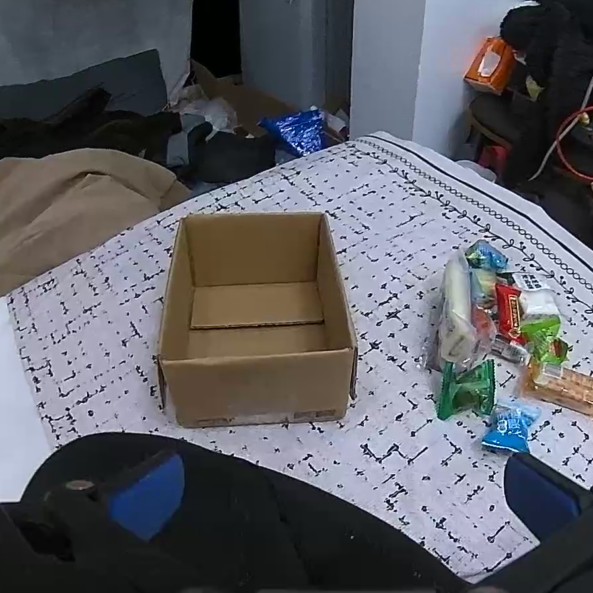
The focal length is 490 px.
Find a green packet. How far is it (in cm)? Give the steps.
Position in the image: (464, 390)
Endpoints: (436, 390), (495, 389)
Size in pixels = √((495 − 436)² + (390 − 389)²) = 59 px
True size ≈ 5.8 cm
Depth = focal length × true size / size in pixels = 490 × 5.8 / 59 = 48.2 cm
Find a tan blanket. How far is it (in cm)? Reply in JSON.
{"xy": [52, 216], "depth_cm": 74.4}
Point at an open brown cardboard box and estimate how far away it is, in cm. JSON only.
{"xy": [254, 321], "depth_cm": 53.0}
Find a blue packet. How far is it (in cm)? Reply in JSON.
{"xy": [508, 426], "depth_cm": 43.0}
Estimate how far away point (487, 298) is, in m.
0.55
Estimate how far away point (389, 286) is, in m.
0.58
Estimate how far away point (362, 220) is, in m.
0.67
